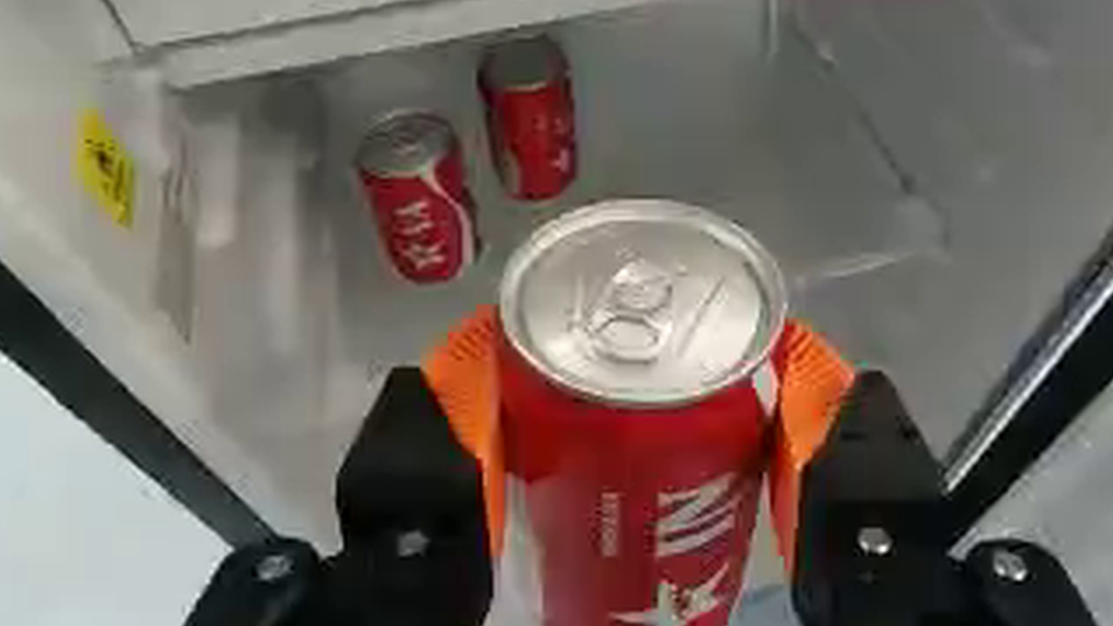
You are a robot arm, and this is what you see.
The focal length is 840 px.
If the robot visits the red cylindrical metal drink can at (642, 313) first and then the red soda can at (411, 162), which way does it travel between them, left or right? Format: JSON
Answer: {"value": "left"}
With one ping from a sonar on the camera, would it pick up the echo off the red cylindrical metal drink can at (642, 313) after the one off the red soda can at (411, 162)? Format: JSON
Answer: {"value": "no"}
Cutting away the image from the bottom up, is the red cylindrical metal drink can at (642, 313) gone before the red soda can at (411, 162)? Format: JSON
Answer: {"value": "yes"}
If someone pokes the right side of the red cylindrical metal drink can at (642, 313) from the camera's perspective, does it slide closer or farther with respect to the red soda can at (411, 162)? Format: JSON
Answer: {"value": "closer"}
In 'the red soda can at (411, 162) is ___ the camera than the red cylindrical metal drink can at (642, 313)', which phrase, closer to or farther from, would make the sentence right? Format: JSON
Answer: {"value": "farther from"}
